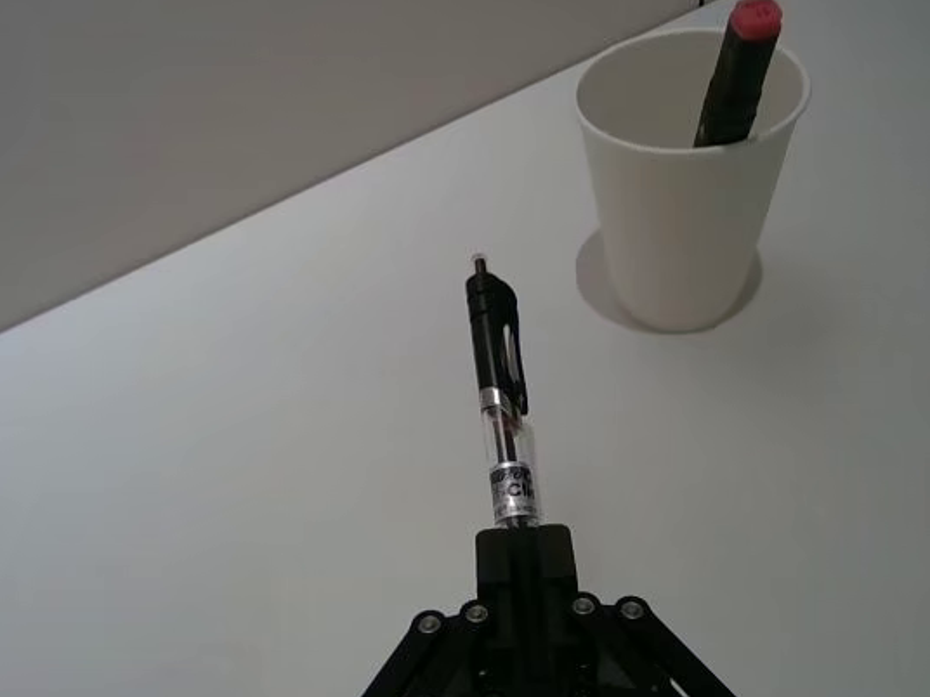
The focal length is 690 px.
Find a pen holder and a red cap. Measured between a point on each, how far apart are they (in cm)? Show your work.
Pen holder: pixel (684, 207), depth ≈ 25.3 cm
Red cap: pixel (757, 16), depth ≈ 19.4 cm
Offset across the image ≈ 4.5 cm
Depth offset = 25.3 - 19.4 = 5.9 cm
Straight-line distance = √(offset across the image² + depth offset²) = √(4.5² + 5.9²) = 7.4 cm
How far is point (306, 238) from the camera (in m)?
0.396
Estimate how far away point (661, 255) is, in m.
0.280
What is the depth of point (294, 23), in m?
0.385
